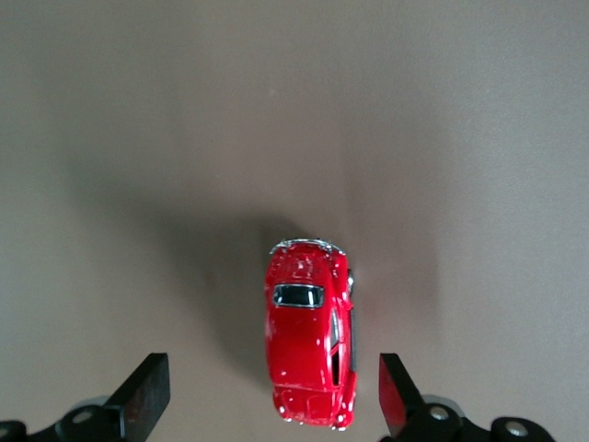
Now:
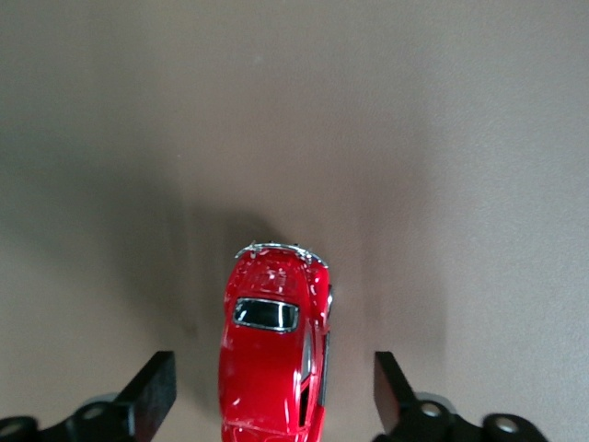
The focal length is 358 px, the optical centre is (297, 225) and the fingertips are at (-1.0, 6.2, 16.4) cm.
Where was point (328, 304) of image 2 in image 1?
[348, 284]
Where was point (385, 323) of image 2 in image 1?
[399, 297]
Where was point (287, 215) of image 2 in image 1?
[309, 214]
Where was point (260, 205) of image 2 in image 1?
[286, 208]
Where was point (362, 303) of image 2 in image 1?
[378, 282]
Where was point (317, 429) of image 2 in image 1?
[350, 390]
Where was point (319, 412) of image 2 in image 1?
[351, 377]
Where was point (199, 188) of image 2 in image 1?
[235, 199]
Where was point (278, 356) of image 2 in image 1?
[311, 329]
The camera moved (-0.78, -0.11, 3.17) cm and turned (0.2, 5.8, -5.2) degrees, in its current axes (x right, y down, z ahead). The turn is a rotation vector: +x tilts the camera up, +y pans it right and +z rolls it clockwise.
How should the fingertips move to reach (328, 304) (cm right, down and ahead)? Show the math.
Same point in image 1: (348, 284)
Lens distortion: small
With the camera's turn undone = (348, 284) rotated by (-0.2, -5.8, 5.2) degrees = (306, 287)
Disparity in x = 306 − 328 = -22 px
Pixels from centre = 306 − 297 = 9 px
Depth = (focal length × move right − pixels from centre × move ahead) ÷ disparity = (358 × (-0.78) − 9 × 3.17) ÷ (-22) = (-279.24 − 28.53) ÷ (-22) = -307.77 ÷ (-22) = 14.0 cm
Right of the camera = (x − centre x) × depth ÷ focal length = (328 − 297) × 14.0 ÷ 358 = 1.2 cm
Down from the camera = (y − centre y) × depth ÷ focal length = (304 − 225) × 14.0 ÷ 358 = 3.1 cm
Offset = (right, down, depth) − fingertips = (1.2, 3.1, 14.0) − (-1.0, 6.2, 16.4) = (2.2, -3.1, -2.4) cm
If I closed now, would that point be between the fingertips? no
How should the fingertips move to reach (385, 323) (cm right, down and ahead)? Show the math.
Same point in image 1: (399, 297)
Lens distortion: small
With the camera's turn undone = (399, 297) rotated by (-0.2, -5.8, 5.2) degrees = (354, 304)
Disparity in x = 354 − 385 = -31 px
Pixels from centre = 354 − 297 = 57 px
Depth = (focal length × move right − pixels from centre × move ahead) ÷ disparity = (358 × (-0.78) − 57 × 3.17) ÷ (-31) = (-279.24 − 180.69) ÷ (-31) = -459.93 ÷ (-31) = 14.8 cm
Right of the camera = (x − centre x) × depth ÷ focal length = (385 − 297) × 14.8 ÷ 358 = 3.6 cm
Down from the camera = (y − centre y) × depth ÷ focal length = (323 − 225) × 14.8 ÷ 358 = 4.1 cm
Offset = (right, down, depth) − fingertips = (3.6, 4.1, 14.8) − (-1.0, 6.2, 16.4) = (4.6, -2.1, -1.6) cm
If I closed now, would that point be between the fingertips? no
